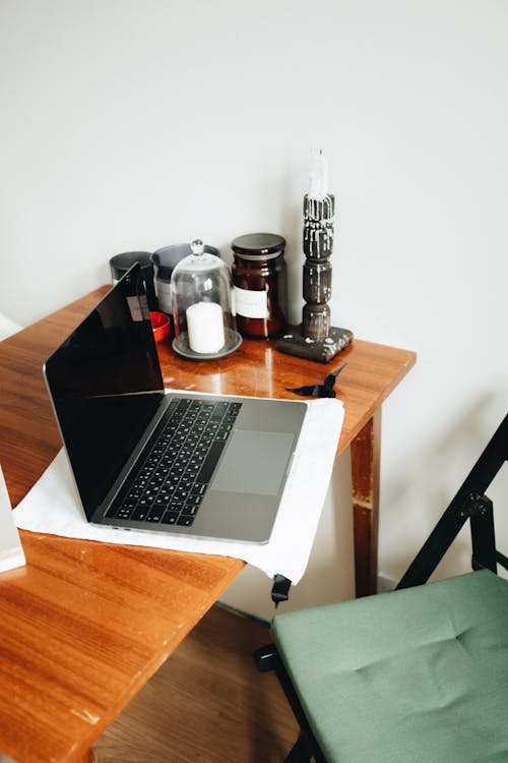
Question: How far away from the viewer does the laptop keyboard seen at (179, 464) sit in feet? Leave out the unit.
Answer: 4.2

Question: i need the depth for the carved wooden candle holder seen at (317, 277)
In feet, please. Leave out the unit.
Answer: 4.8

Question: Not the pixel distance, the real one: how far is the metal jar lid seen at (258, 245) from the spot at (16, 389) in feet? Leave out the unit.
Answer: 1.4

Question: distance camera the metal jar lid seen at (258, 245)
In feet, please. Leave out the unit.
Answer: 4.9

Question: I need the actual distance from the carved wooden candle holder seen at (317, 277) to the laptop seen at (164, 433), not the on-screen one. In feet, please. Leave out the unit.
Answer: 1.1

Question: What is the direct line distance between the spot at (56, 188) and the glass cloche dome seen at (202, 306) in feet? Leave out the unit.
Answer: 1.5

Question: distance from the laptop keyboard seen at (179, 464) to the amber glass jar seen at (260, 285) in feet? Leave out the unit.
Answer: 1.1

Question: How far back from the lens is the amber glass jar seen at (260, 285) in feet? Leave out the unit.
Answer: 4.9

